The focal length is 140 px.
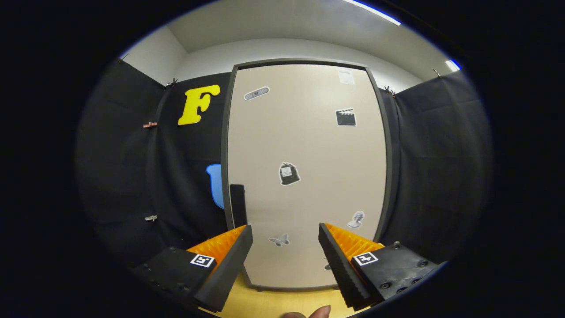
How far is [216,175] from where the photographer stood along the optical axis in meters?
0.736

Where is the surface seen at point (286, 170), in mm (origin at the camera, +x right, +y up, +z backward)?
(1, -13, -278)

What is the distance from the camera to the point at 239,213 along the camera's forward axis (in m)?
0.283

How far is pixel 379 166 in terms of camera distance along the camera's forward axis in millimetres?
262

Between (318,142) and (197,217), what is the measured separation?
846 millimetres

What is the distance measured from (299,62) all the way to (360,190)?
0.363 meters

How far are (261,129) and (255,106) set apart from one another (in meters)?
0.062

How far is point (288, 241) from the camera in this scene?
0.283m

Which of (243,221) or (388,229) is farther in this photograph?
(388,229)

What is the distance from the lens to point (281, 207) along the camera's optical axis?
281 mm

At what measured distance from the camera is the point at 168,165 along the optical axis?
2.211 feet

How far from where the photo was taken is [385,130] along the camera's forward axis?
0.842 ft

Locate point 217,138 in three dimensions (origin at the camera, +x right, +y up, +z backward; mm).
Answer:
(-396, 173, -767)

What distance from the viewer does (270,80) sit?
0.274 meters

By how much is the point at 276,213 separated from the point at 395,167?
1061 mm

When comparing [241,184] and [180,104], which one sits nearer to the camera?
[241,184]

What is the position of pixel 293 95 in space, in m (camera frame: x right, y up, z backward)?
(0.017, 0.167, -0.272)

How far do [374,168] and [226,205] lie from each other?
0.329 metres

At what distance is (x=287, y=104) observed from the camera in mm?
274
